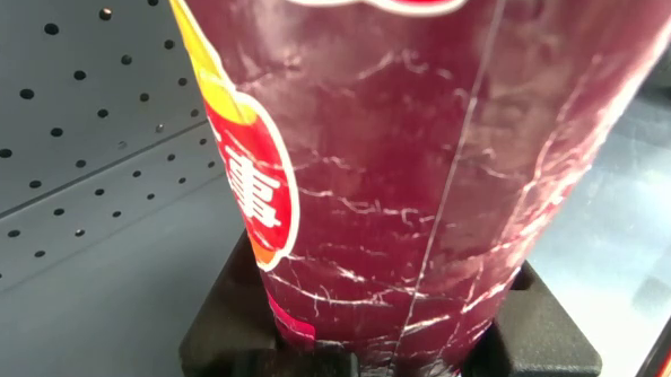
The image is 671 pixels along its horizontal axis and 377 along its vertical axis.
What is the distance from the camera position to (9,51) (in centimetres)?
16.6

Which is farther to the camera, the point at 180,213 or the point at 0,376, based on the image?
the point at 180,213

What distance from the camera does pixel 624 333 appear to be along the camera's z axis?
230mm

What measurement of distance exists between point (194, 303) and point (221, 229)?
2.20 inches

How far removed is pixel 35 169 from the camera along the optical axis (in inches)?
7.96

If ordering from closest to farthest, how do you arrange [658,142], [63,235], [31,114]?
1. [31,114]
2. [63,235]
3. [658,142]

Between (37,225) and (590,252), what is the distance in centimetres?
37.1

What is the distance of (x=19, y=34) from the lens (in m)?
0.17

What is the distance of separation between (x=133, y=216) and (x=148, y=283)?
0.05m

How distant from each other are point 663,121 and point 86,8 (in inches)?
20.02

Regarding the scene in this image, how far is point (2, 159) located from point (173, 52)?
0.10 meters

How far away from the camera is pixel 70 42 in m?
0.18

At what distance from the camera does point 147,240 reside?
0.847ft

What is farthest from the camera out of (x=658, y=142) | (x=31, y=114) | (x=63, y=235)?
(x=658, y=142)

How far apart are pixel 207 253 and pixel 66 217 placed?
88 millimetres

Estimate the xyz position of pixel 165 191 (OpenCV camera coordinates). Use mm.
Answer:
(-124, 2, 269)

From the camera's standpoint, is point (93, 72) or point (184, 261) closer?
point (93, 72)

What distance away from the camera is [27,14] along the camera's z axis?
0.16 metres

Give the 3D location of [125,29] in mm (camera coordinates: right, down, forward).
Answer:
(-109, -82, 192)

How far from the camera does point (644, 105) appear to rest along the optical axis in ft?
1.32

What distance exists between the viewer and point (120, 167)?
23.5cm

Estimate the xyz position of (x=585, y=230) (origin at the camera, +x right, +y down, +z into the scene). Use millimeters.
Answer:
(192, 33, 281)

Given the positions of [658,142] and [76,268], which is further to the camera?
[658,142]
